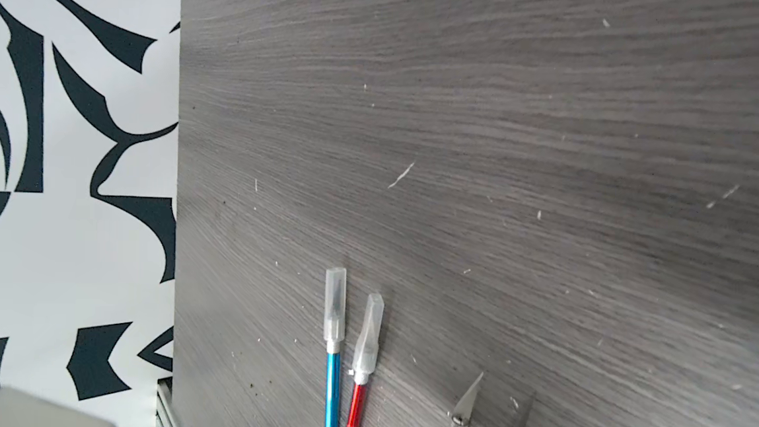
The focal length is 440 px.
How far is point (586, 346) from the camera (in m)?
0.16
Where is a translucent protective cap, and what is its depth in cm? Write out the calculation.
Location: (366, 344)
Edge pixels: (361, 384), (376, 293)
Size in the image = sqrt((376 - 361)^2 + (384 - 293)^2) = 92 px
Real size ≈ 5.0 cm
Distance = focal length * real size / size in the image = 440 * 5.0 / 92 = 23.9 cm
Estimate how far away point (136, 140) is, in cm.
55.2
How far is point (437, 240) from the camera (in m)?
0.21
